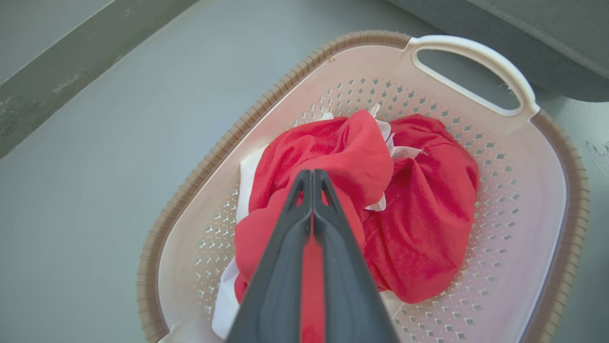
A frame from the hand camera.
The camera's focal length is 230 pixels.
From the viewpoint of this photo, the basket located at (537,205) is 16.6 centimeters away.
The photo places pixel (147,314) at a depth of 14.6 centimeters.
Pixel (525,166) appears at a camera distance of 17.7 centimeters.
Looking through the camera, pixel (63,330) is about 26.3 centimeters away.
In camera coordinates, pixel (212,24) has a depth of 44.2 centimeters.
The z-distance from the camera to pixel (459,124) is 20.5 centimeters.
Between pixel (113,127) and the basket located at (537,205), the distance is 52.1 centimeters.
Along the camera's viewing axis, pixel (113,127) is 36.0 centimeters out.
